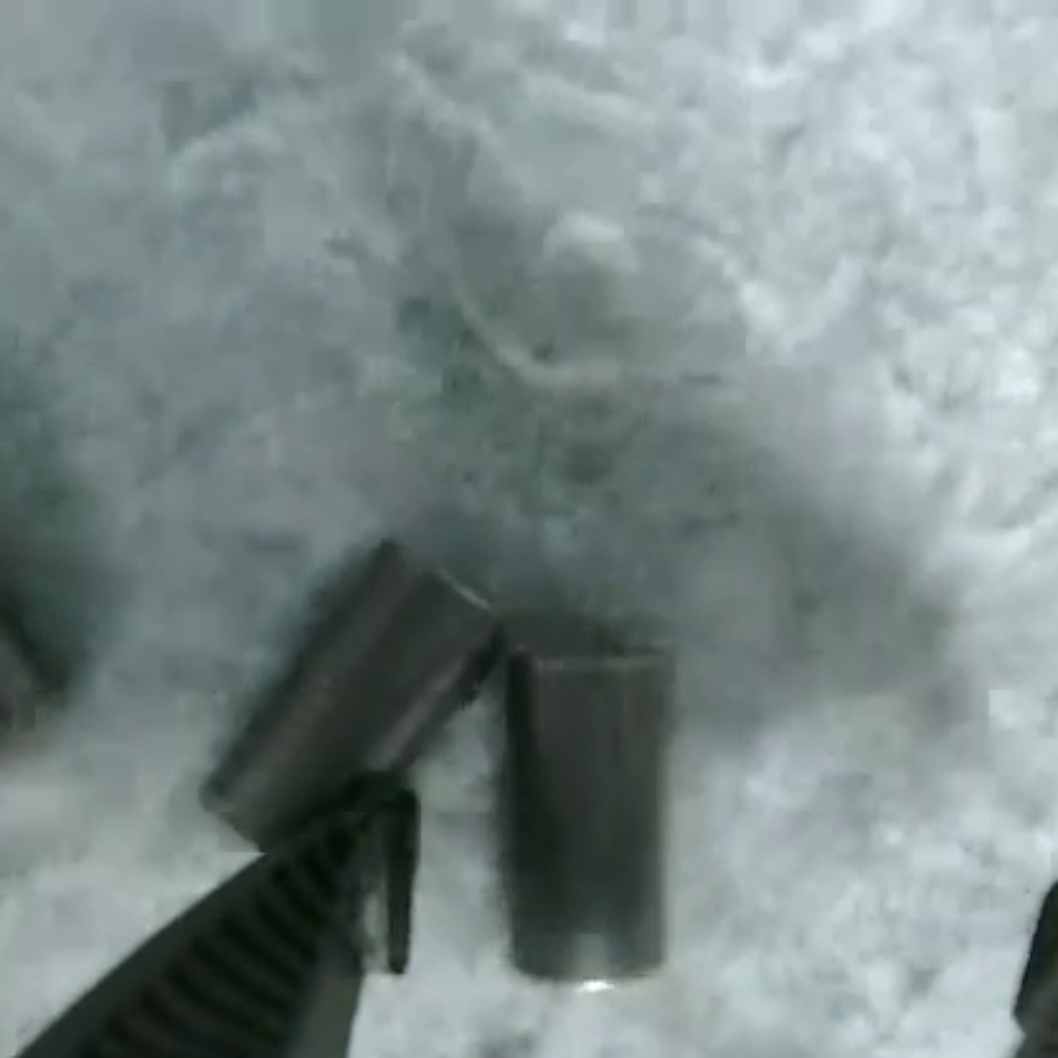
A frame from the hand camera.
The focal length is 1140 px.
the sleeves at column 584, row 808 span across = 18 millimeters
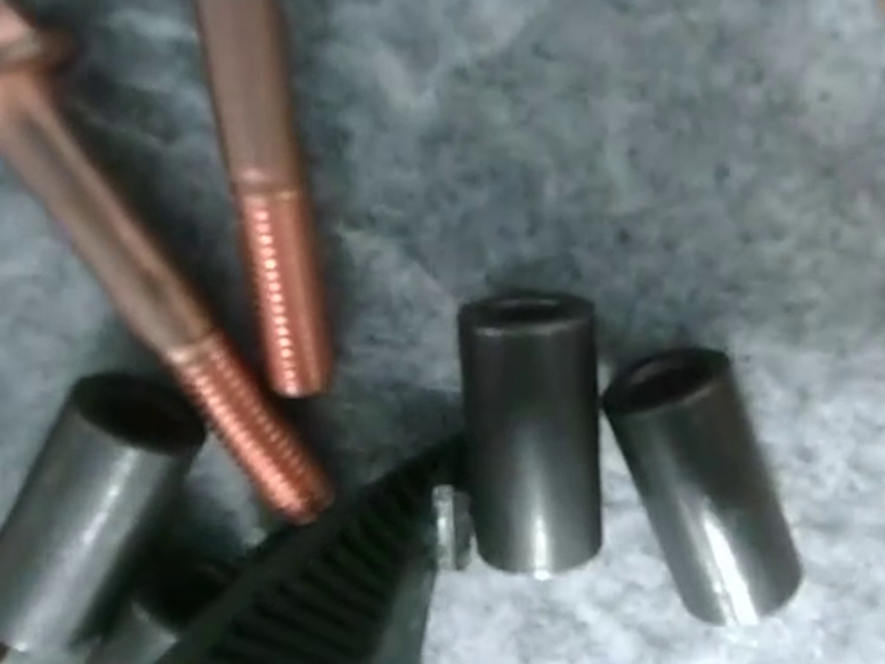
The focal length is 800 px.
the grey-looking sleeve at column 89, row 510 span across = 16 millimeters
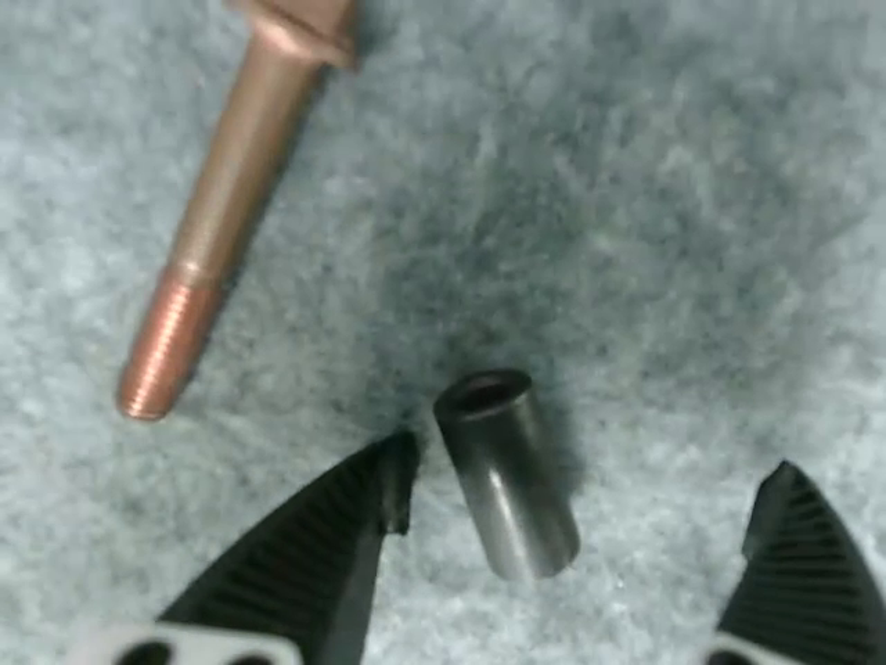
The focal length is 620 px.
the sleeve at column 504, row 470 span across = 15 millimeters
